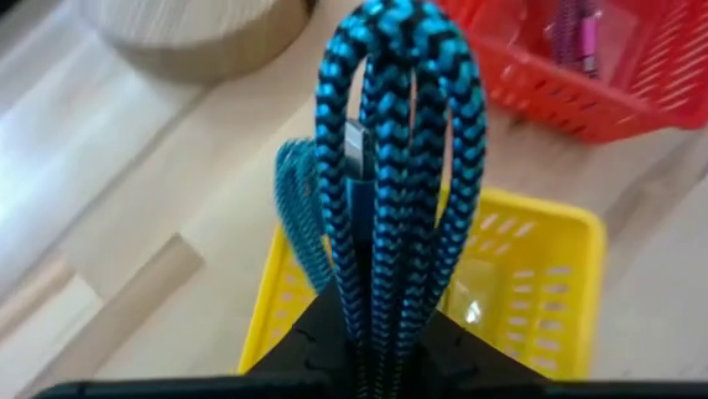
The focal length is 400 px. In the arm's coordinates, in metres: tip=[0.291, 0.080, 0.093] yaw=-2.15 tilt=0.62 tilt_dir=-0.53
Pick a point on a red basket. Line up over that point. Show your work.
Red basket: pixel (662, 36)
Where the gripper would land: (372, 296)
Gap right in the image: about 0.148 m
Gap up in the image: about 0.130 m
Image right, in the arm's axes = (cos(yaw), sin(yaw)) = (cos(-2.15), sin(-2.15)) = (-0.547, -0.837)
Image up, in the arm's axes = (-sin(yaw), cos(yaw)) = (0.837, -0.547)
Move = gap right * image right + gap up * image up = 0.148 * (-0.547, -0.837) + 0.130 * (0.837, -0.547) = (0.028, -0.195) m
Goal = tip + move = (0.291, 0.080) + (0.028, -0.195) = (0.319, -0.115) m
Length of the move = sqrt(0.028^2 + (-0.195)^2) = 0.197 m
Lined up before the move (within 0.02 m)? 0.197 >= 0.02, so no
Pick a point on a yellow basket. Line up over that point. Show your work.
Yellow basket: pixel (520, 298)
Where the gripper would land: (372, 296)
Gap right in the image: about 0.066 m
Gap up in the image: about 0.005 m
Image right, in the arm's axes = (cos(yaw), sin(yaw)) = (cos(-2.15), sin(-2.15)) = (-0.547, -0.837)
Image up, in the arm's axes = (-sin(yaw), cos(yaw)) = (0.837, -0.547)
Move = gap right * image right + gap up * image up = 0.066 * (-0.547, -0.837) + 0.005 * (0.837, -0.547) = (-0.032, -0.058) m
Goal = tip + move = (0.291, 0.080) + (-0.032, -0.058) = (0.259, 0.022) m
Length of the move = sqrt((-0.032)^2 + (-0.058)^2) = 0.066 m
Lined up before the move (within 0.02 m)? 0.066 >= 0.02, so no
